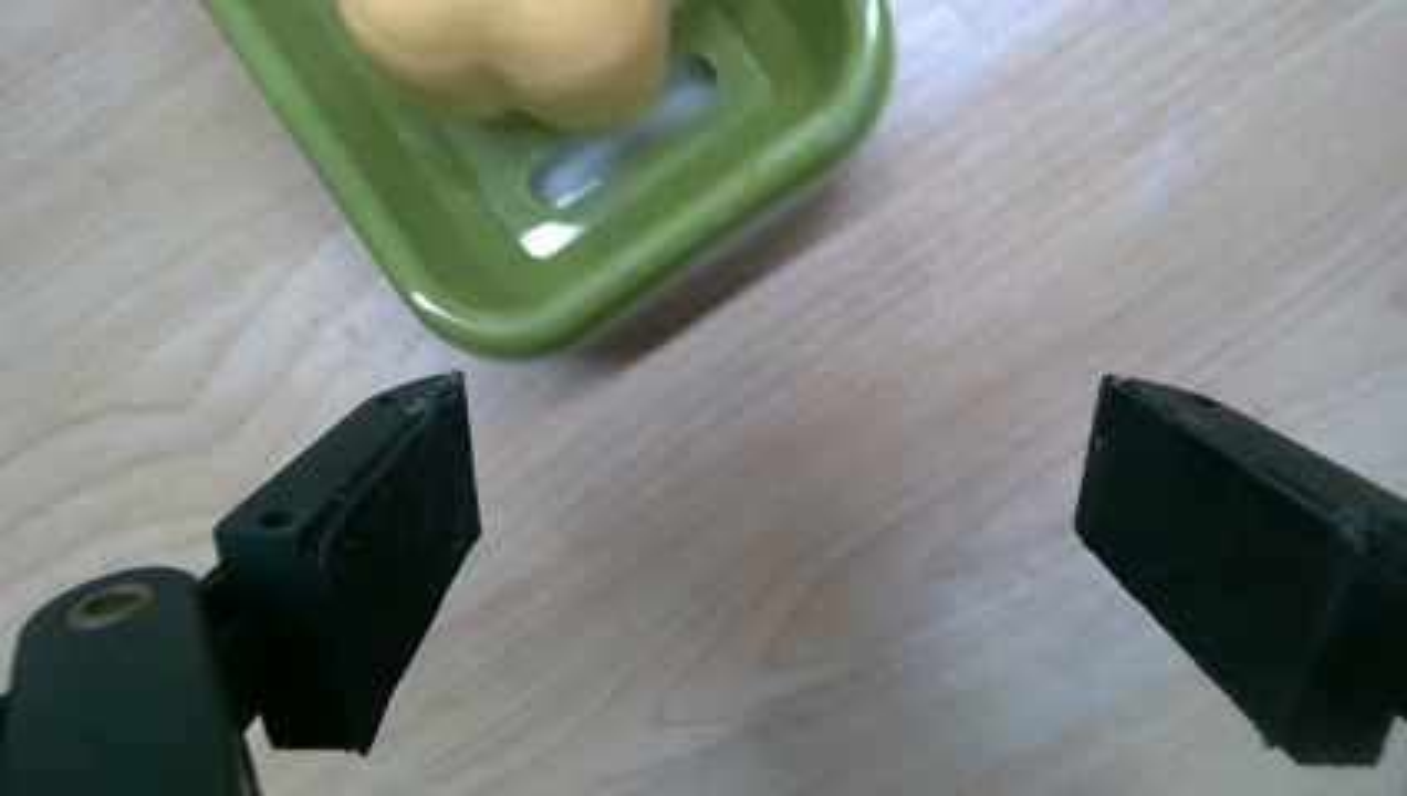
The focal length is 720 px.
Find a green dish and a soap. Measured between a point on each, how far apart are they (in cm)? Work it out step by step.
Green dish: pixel (499, 250), depth ≈ 14.5 cm
Soap: pixel (512, 51), depth ≈ 11.3 cm
Gap across the image ≈ 2.7 cm
Depth gap = 14.5 − 11.3 = 3.2 cm
Total distance = √(gap across the image² + depth gap²) = √(2.7² + 3.2²) = 4.2 cm
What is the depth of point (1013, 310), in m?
0.149
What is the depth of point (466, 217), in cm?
14.3
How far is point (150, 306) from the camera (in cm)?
16.0
